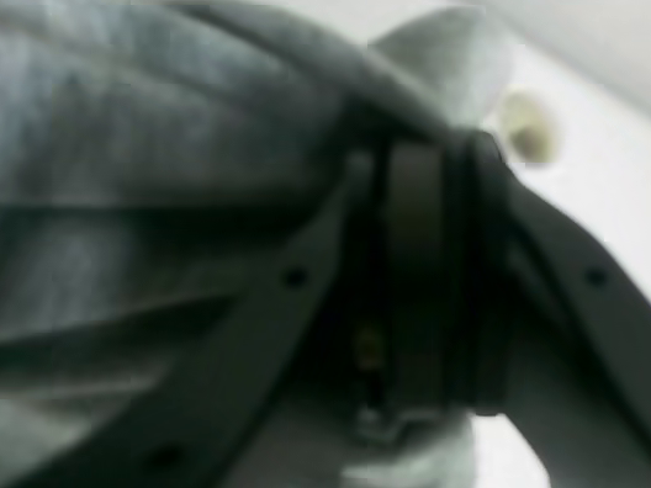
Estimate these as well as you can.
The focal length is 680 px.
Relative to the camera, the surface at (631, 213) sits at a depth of 54.3 centimeters.
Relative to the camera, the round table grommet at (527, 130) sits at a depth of 51.8 centimeters.
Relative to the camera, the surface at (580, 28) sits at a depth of 58.9 centimeters.
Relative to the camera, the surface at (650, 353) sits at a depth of 6.7 centimeters.
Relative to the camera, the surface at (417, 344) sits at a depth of 9.6 centimeters.
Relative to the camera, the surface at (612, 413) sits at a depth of 6.4 centimeters.
